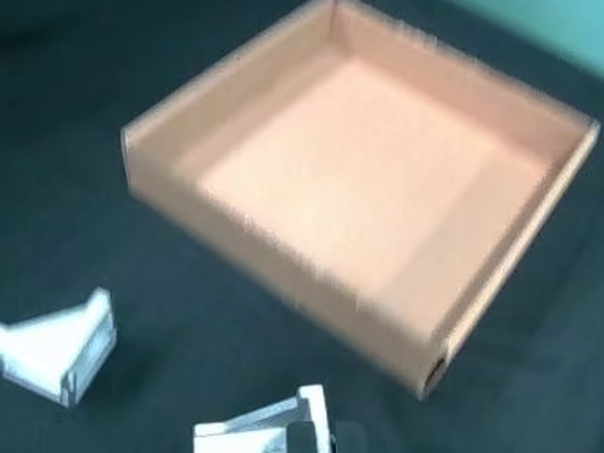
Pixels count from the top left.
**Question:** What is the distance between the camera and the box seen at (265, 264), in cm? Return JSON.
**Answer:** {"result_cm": 31.6}

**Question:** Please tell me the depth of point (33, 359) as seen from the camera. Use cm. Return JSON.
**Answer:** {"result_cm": 24.9}

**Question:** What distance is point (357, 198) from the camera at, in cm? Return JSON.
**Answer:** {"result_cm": 37.3}

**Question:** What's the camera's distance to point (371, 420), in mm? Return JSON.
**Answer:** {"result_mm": 292}

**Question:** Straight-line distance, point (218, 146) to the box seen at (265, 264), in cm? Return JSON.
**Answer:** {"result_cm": 10.3}

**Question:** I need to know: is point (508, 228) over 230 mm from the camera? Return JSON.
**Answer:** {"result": true}

